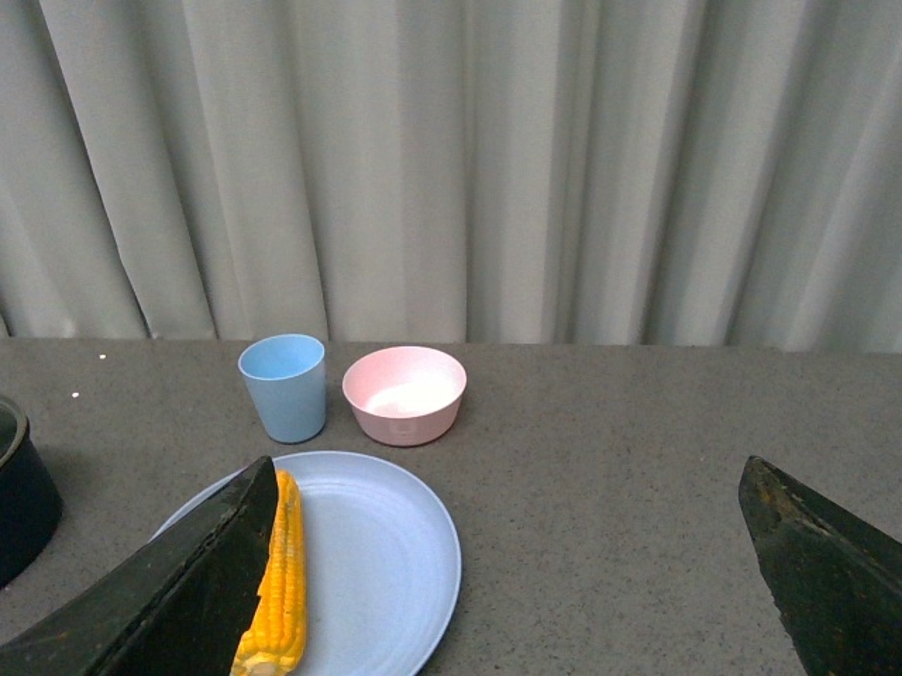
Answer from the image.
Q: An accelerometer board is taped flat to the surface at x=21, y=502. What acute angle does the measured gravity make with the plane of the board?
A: 7 deg
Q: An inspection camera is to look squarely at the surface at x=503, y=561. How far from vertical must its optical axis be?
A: 0 deg
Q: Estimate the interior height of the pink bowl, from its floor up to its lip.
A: 43 millimeters
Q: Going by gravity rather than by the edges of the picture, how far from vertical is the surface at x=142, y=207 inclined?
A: 6 deg
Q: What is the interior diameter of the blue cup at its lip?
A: 70 millimeters
